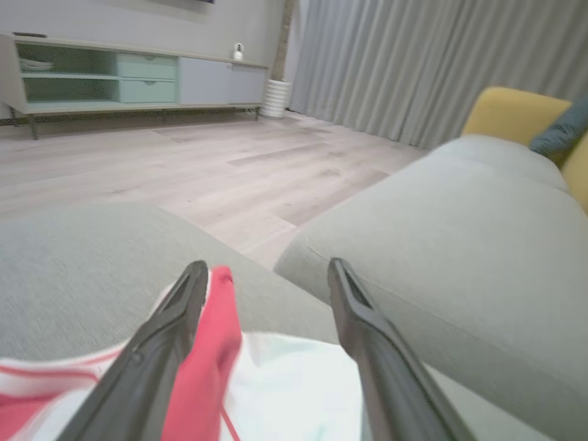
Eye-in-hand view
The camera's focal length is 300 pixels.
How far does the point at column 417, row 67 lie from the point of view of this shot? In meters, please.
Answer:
3.18
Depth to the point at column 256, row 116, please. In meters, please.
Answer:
3.20
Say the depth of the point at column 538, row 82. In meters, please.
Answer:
2.75
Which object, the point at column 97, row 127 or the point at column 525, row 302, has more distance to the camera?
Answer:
point at column 97, row 127
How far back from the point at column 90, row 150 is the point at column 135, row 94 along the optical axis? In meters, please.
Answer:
0.40
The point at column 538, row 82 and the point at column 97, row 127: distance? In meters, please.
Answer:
3.49
